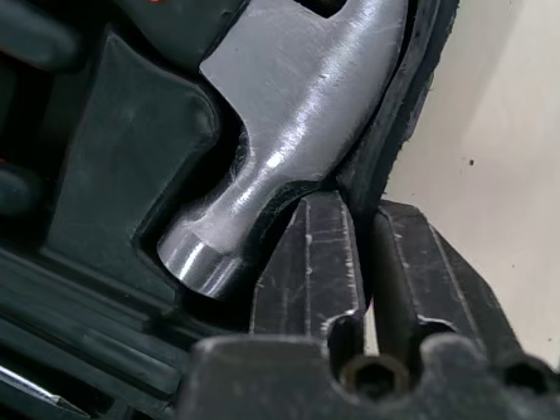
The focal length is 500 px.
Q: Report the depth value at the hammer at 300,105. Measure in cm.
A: 10.3 cm.
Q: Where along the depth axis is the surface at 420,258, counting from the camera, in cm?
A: 7.5 cm.
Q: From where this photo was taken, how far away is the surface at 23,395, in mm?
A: 142 mm.
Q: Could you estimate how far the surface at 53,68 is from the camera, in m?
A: 0.118 m.
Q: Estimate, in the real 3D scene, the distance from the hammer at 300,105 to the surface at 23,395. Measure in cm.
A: 11.1 cm.
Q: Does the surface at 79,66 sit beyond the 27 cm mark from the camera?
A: Nope.
